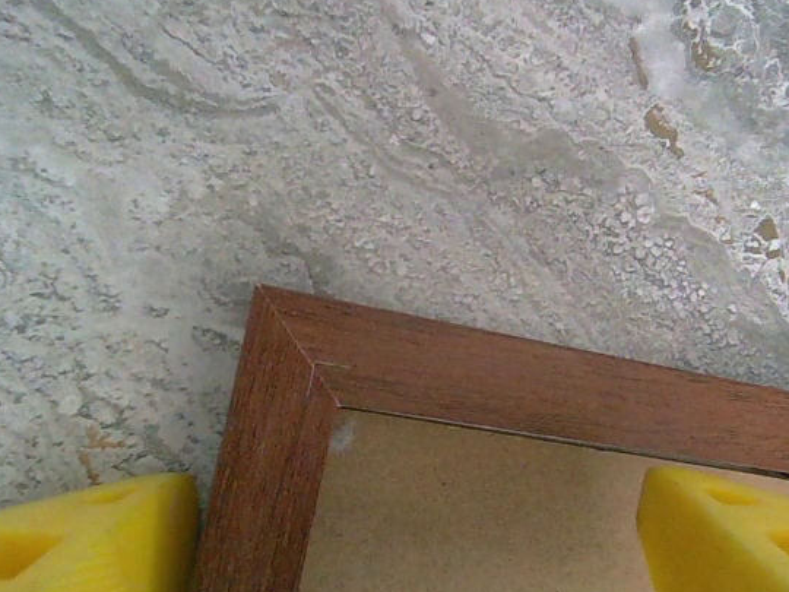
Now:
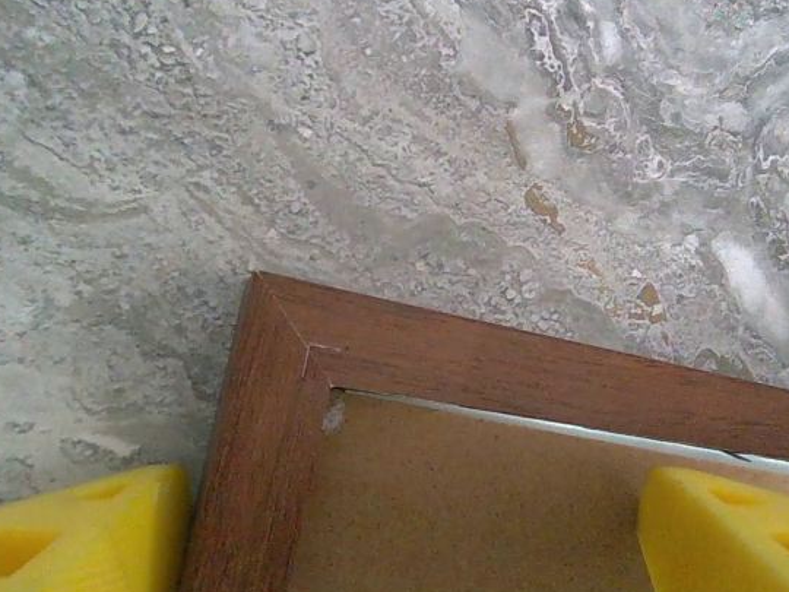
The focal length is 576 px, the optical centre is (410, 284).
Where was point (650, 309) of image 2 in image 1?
[768, 243]
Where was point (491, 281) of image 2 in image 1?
[606, 202]
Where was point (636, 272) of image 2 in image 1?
[755, 204]
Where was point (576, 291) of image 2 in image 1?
[692, 219]
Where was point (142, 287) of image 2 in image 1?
[269, 184]
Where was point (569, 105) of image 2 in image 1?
[695, 24]
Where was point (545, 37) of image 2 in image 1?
out of view
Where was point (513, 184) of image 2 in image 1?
[633, 104]
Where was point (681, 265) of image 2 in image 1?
out of view
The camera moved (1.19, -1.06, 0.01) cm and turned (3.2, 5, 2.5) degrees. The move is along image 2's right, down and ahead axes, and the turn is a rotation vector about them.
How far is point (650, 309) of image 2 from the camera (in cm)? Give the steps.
In image 1: (768, 243)
Lens distortion: small
Corrected for the turn = (768, 243) rotated by (-3.2, -5, -2.5) degrees = (700, 263)
Shift in x = 700 - 650 = 50 px
Pixels from centre = 700 - 410 = 290 px
Depth = (focal length * move right - pixels from centre * move ahead) / shift = (576 * 1.19 - 290 * 0.01) / 50 = (685.44 - 2.9) / 50 = 682.54 / 50 = 13.7 cm
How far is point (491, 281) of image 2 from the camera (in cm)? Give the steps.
In image 1: (606, 202)
Lens distortion: small
Corrected for the turn = (606, 202) rotated by (-3.2, -5, -2.5) degrees = (547, 229)
Shift in x = 547 - 491 = 56 px
Pixels from centre = 547 - 410 = 137 px
Depth = (focal length * move right - pixels from centre * move ahead) / shift = (576 * 1.19 - 137 * 0.01) / 56 = (685.44 - 1.37) / 56 = 684.07 / 56 = 12.2 cm
